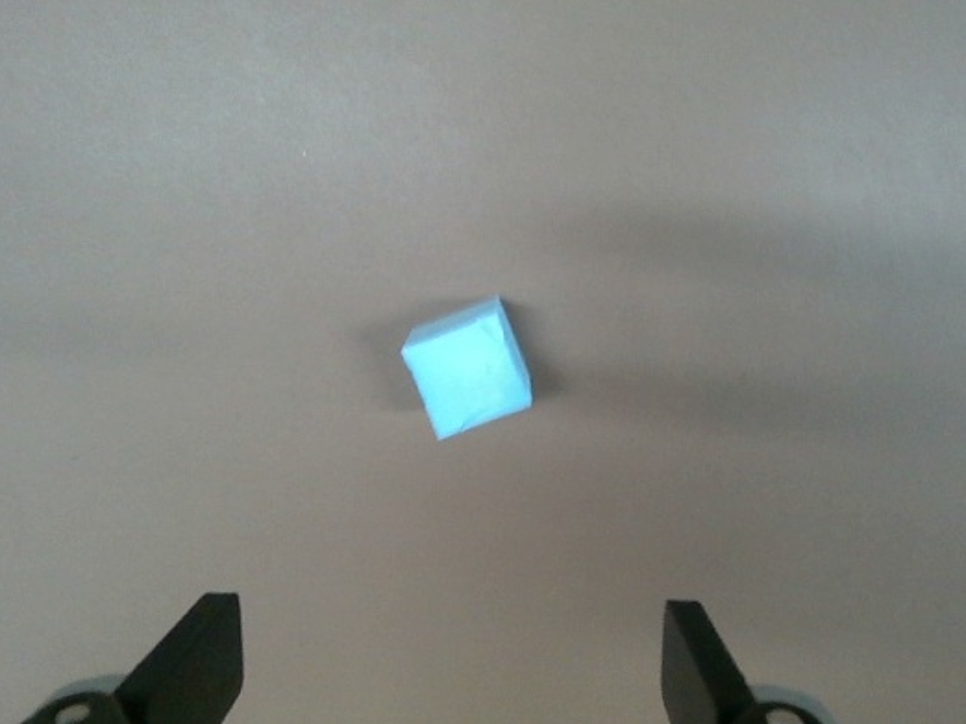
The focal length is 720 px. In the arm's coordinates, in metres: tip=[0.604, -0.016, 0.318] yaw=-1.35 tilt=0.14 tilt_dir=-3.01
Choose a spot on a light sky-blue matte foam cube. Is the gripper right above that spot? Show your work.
Light sky-blue matte foam cube: pixel (465, 362)
Spot straight below the gripper: (485, 373)
Offset right in the picture: about -0.012 m
Offset up in the picture: about 0.008 m
Picture right, in the arm's axes = (cos(yaw), sin(yaw)) = (cos(-1.35), sin(-1.35)) = (0.219, -0.976)
Picture up, in the arm's axes = (-sin(yaw), cos(yaw)) = (0.976, 0.219)
Move = offset right * picture right + offset up * picture up = -0.012 * (0.219, -0.976) + 0.008 * (0.976, 0.219) = (0.005, 0.013) m
Goal = tip + move = (0.604, -0.016) + (0.005, 0.013) = (0.609, -0.003) m
Distance to move = sqrt(0.005^2 + 0.013^2) = 0.014 m
Lined up (within 0.02 m)? 0.014 < 0.02, so yes
